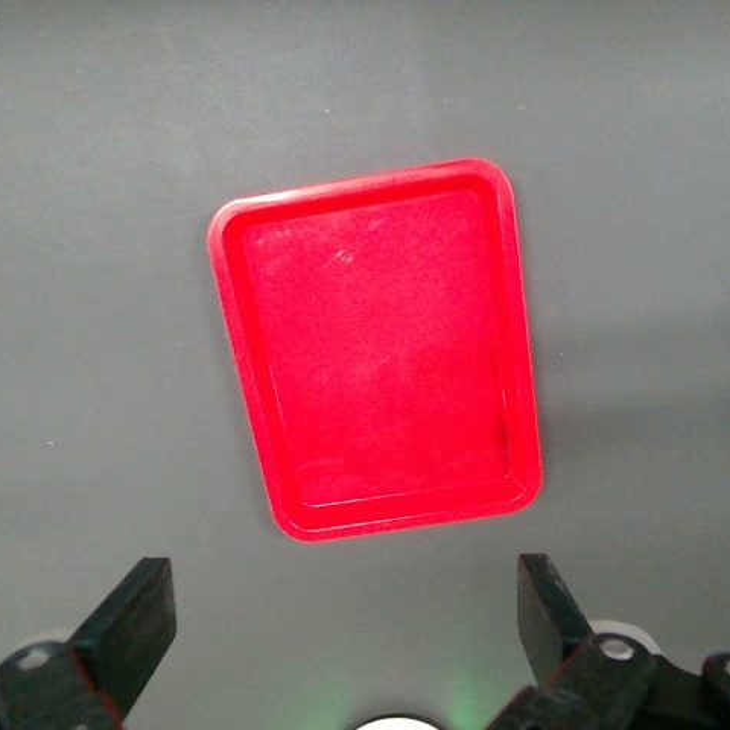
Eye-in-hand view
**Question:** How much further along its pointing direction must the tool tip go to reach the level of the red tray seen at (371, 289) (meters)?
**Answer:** Approx. 0.394 meters.

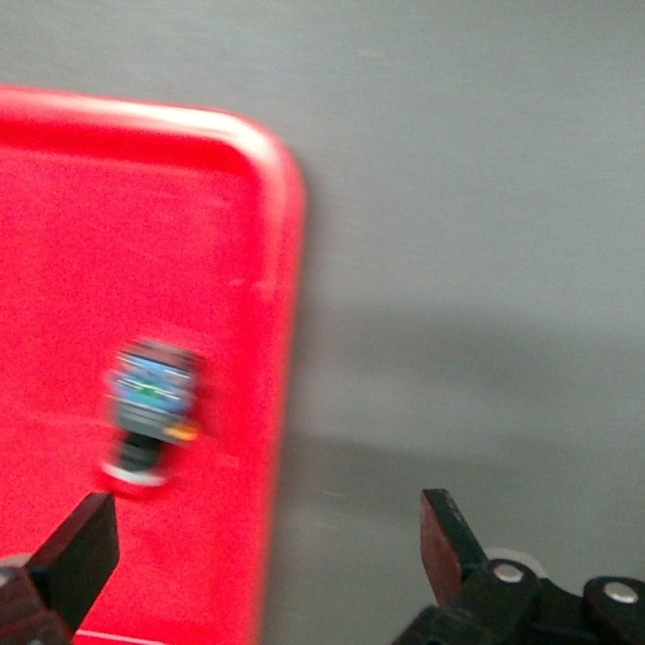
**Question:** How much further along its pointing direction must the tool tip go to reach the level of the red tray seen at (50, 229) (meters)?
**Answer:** Approx. 0.106 meters.

